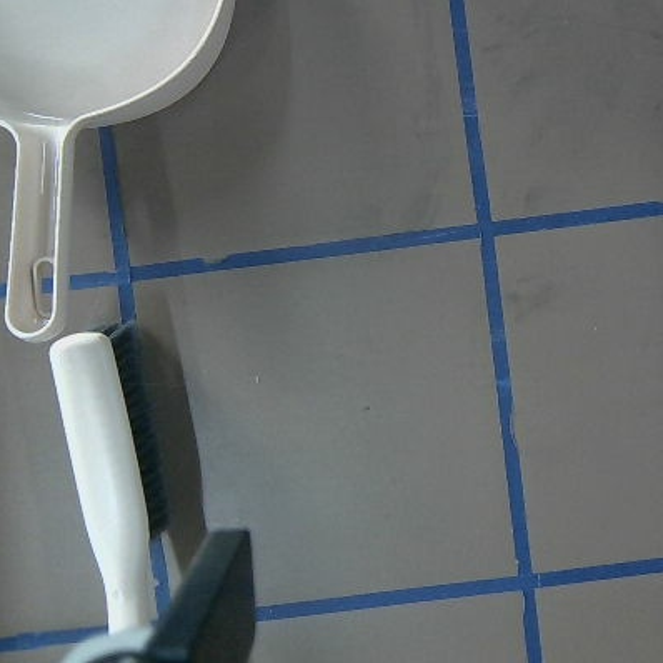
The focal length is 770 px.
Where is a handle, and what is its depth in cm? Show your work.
Pixel: (35, 317)
Endpoints: (34, 340), (44, 128)
Size in pixels = sqrt((44 - 34)^2 + (340 - 128)^2) = 212 px
True size ≈ 12.9 cm
Distance = focal length * true size / size in pixels = 770 * 12.9 / 212 = 46.9 cm
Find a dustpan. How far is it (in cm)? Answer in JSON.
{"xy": [50, 17], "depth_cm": 51.5}
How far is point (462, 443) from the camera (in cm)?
52.0
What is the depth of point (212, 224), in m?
0.518
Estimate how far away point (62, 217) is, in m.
0.458
